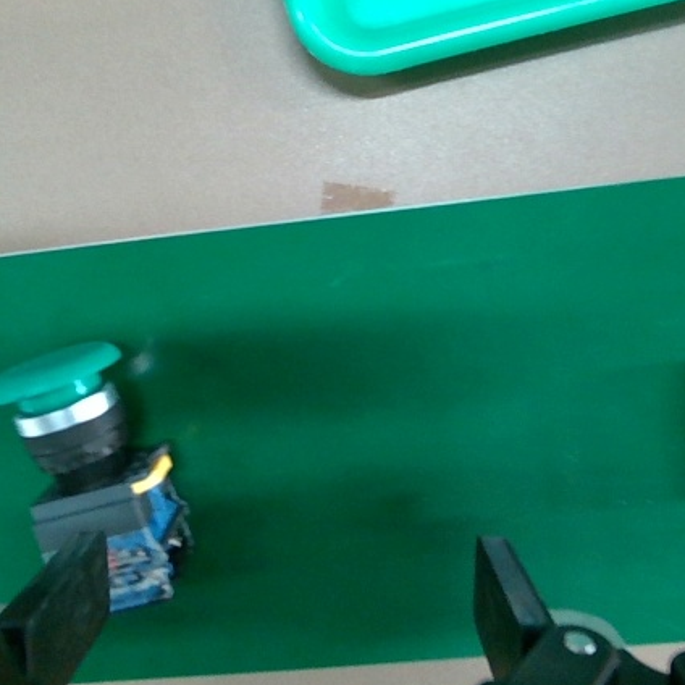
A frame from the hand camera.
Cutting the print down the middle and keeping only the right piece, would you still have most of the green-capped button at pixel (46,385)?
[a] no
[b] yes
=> [a] no
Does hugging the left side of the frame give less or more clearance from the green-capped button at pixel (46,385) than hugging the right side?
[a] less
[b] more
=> [a] less
